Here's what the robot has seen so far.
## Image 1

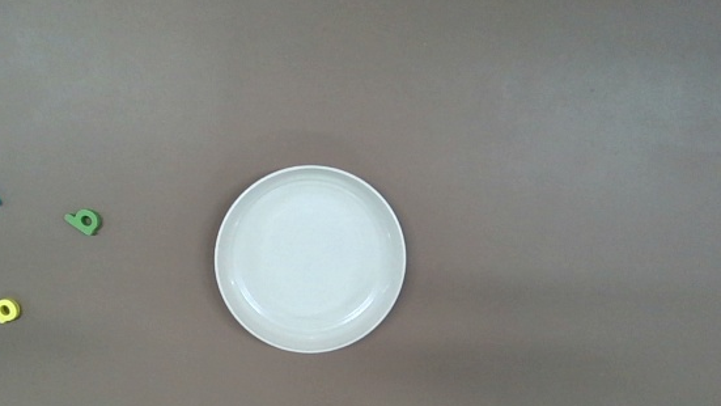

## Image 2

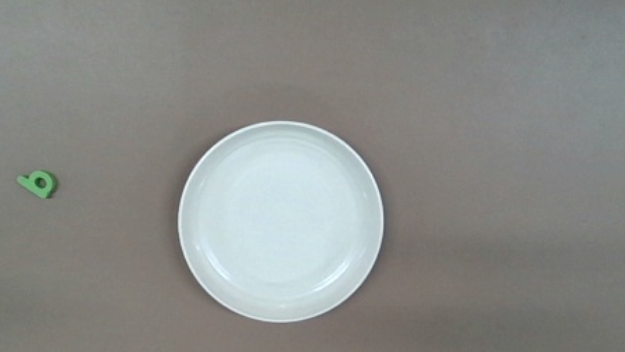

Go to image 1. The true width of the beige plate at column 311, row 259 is twenty centimetres.
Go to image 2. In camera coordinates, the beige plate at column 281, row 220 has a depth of fifty-four centimetres.
